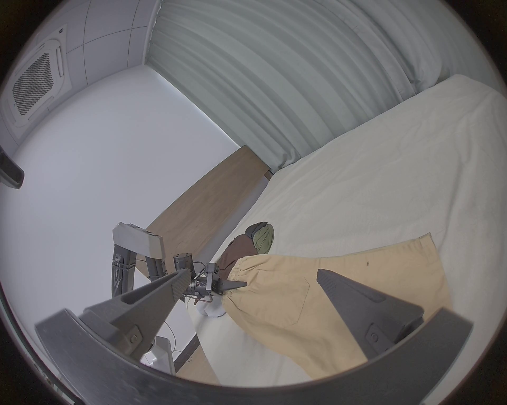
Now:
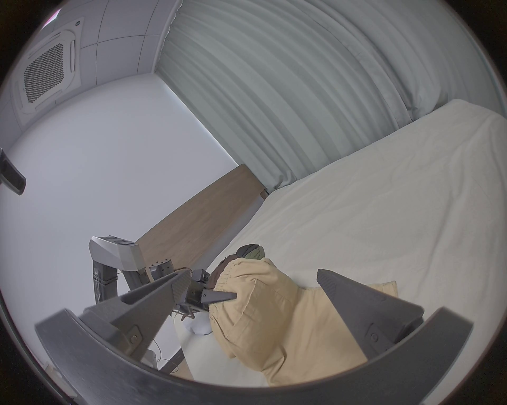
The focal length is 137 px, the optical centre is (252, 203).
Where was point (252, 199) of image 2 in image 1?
[256, 179]
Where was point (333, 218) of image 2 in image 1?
[343, 189]
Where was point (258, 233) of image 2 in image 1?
[266, 211]
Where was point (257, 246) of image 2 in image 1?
[266, 224]
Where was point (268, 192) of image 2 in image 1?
[272, 172]
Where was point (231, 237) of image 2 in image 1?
[239, 219]
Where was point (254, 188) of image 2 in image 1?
[258, 169]
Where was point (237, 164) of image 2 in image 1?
[239, 146]
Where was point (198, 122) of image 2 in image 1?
[196, 107]
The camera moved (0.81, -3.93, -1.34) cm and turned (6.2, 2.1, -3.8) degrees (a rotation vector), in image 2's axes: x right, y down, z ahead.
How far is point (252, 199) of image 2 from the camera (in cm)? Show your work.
Same point in image 1: (256, 179)
Lens distortion: small
Without the rotation = (256, 179) rotated by (-6.2, -2.1, 3.8) degrees = (252, 194)
Disparity in y = 194 - 199 = -5 px, too small to triangulate
Depth by eye ~ 142.6 cm
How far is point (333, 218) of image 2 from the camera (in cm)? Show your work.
Same point in image 1: (343, 189)
Lens distortion: too large to triangulate
Depth by eye ~ 48.3 cm
